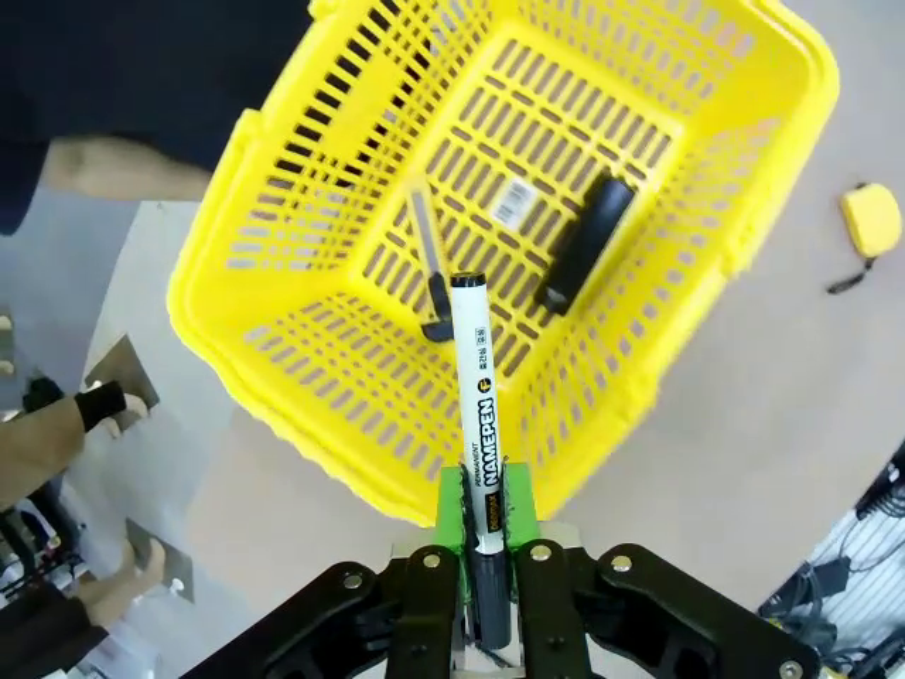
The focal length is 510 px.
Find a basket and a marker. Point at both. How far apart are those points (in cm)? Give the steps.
Basket: at (699, 102), depth ≈ 31.5 cm
Marker: at (470, 300), depth ≈ 12.6 cm
Gap in the image plane ≈ 24.3 cm
Depth gap = 31.5 - 12.6 = 18.9 cm
Distance = sqrt(gap in the image plane^2 + depth gap^2) = sqrt(24.3^2 + 18.9^2) = 30.8 cm
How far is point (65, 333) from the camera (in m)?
1.722
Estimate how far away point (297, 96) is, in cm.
25.9
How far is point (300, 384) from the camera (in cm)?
30.8
